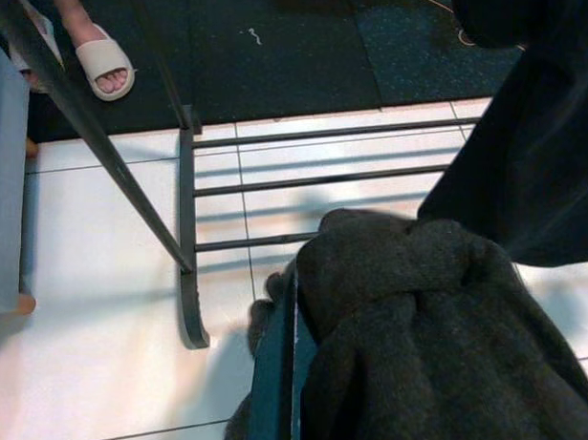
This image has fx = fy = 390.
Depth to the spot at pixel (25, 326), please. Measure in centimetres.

approx. 70.9 cm

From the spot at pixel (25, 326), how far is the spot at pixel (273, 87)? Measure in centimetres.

approx. 71.8 cm

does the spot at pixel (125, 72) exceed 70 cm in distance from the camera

yep

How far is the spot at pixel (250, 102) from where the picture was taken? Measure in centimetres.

approx. 92.3 cm

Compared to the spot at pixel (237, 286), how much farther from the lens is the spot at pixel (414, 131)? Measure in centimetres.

approx. 17.4 cm

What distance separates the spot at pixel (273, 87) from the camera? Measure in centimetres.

approx. 94.1 cm

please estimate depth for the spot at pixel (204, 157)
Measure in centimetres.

approx. 86.4 cm

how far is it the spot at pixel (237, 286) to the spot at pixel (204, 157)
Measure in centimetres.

approx. 30.9 cm

